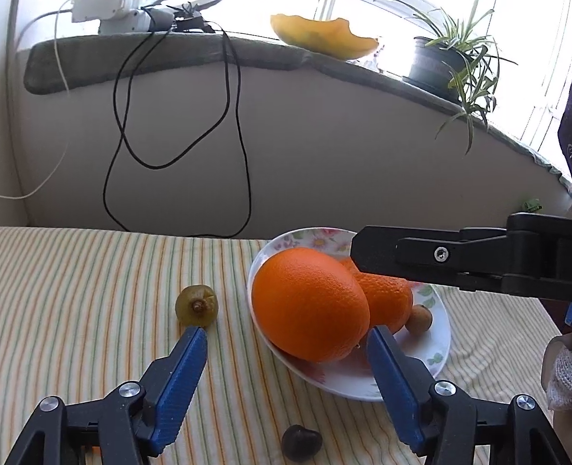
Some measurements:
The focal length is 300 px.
[request] How much further from the lens than the point at (x=323, y=288) is the point at (x=167, y=155)? Answer in cm. Roughly is fine.
[reply] 25 cm
[request] closer to camera: the point at (x=125, y=226) or the point at (x=266, y=55)?
[reply] the point at (x=266, y=55)
[request] How far does the camera sit from the point at (x=232, y=76)? Answer in cm. Roughly is fine.
[reply] 36 cm
